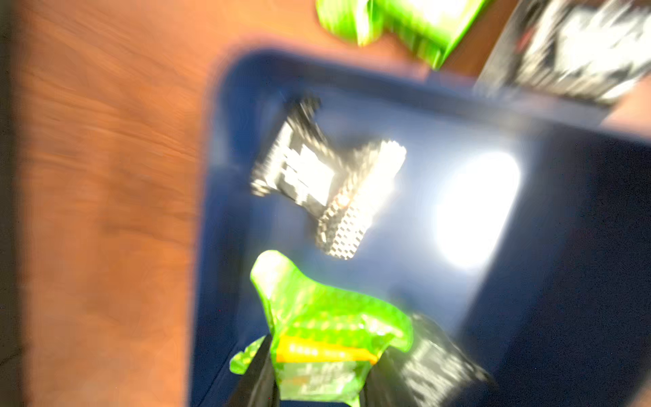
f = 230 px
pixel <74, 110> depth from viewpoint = 15.4 cm
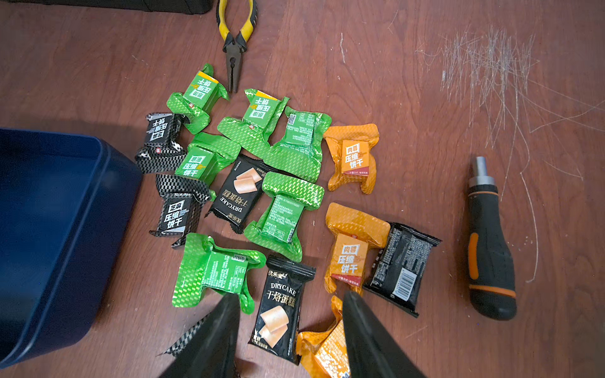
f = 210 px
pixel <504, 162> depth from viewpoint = 25.8 cm
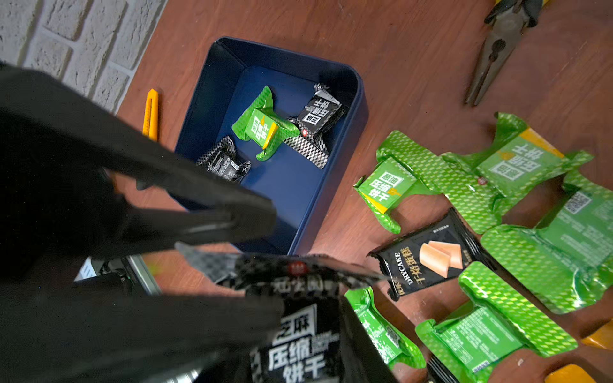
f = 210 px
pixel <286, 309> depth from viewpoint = 7.2 cm
